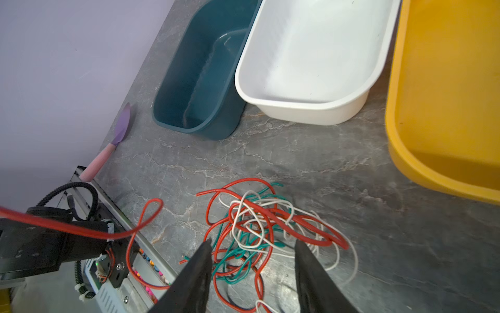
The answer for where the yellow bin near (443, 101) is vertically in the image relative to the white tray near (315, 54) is down.
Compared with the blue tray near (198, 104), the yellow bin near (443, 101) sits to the right in the photo.
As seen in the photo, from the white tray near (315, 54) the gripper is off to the left.
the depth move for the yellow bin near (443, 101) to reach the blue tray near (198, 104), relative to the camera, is farther
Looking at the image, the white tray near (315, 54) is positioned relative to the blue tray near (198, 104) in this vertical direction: up.
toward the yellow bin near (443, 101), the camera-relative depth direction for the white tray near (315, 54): closer
